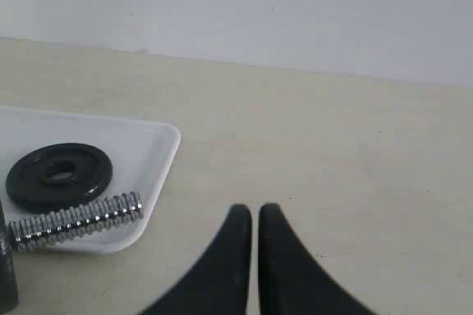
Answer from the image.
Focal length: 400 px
**Question:** Suppose the planner flips the frame vertically. Which side, right or left, holds the round black metal plate at pixel (x=59, y=176)?
**Answer:** left

**Question:** Which side edge, right or left, could the round black metal plate at pixel (x=59, y=176) reach only after the longer sideways trip?
**Answer:** right

